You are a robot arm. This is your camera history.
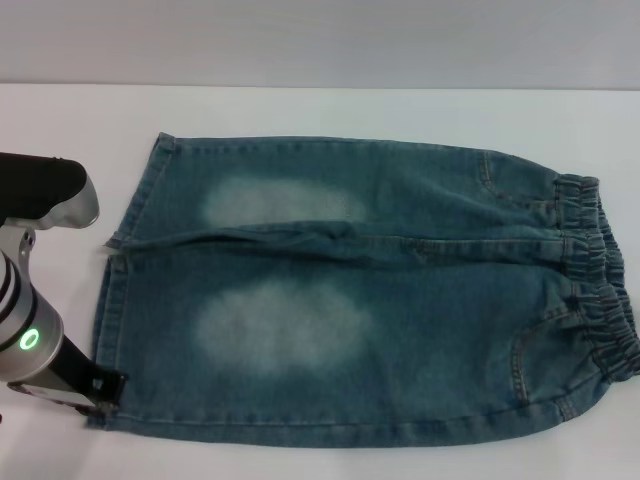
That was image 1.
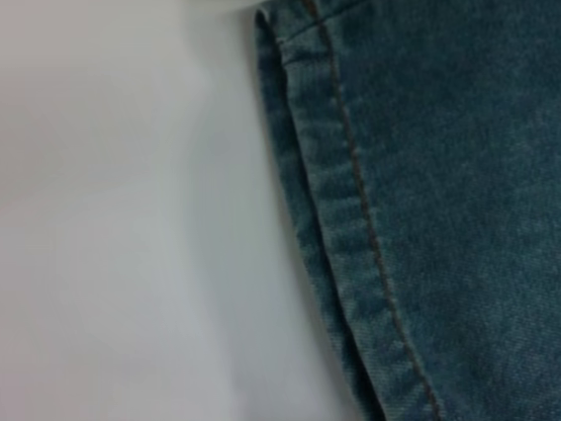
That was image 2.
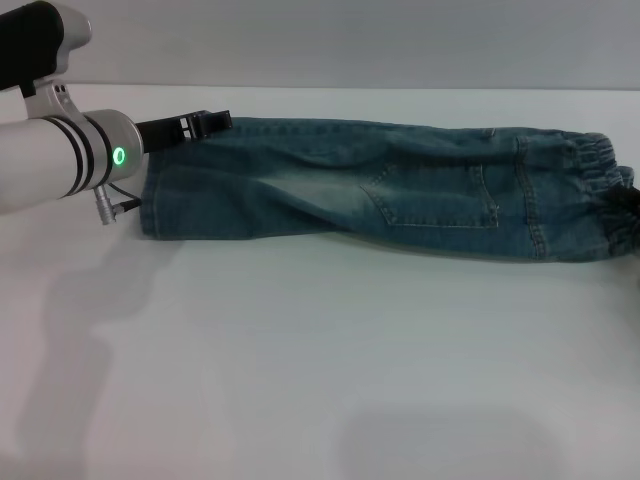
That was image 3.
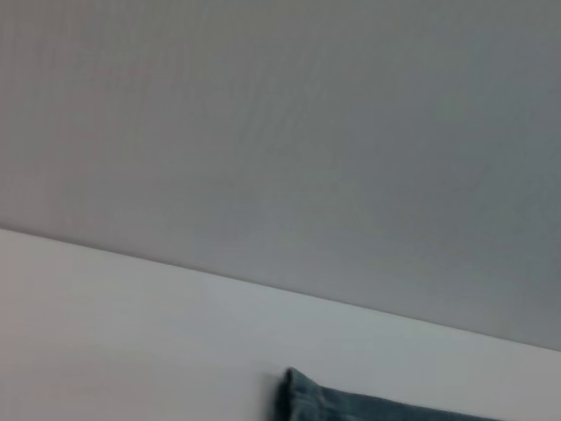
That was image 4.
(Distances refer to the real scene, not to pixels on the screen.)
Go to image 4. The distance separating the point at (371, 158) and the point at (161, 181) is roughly 92mm.
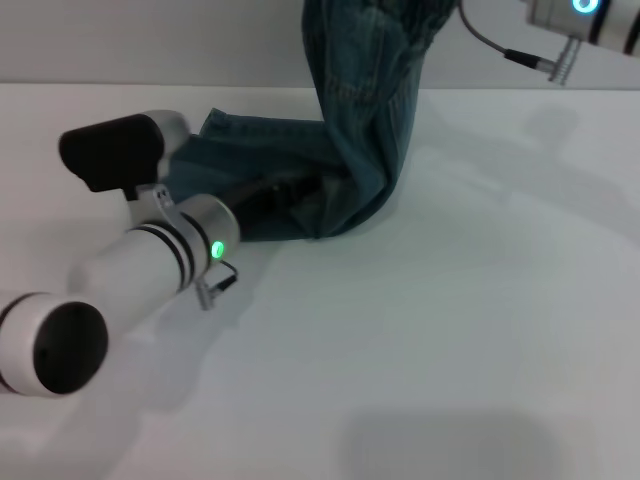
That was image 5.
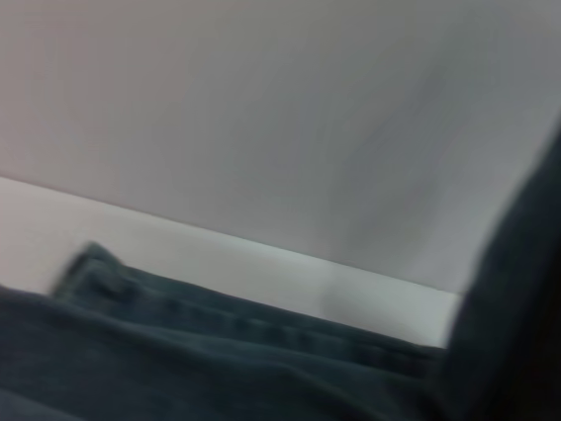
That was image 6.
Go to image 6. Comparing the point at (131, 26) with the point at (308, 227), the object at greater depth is the point at (308, 227).
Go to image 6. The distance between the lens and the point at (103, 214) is 314mm.
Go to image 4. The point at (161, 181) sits 265mm from the camera.
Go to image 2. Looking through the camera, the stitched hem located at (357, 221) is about 190mm away.
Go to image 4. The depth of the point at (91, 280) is 261mm.
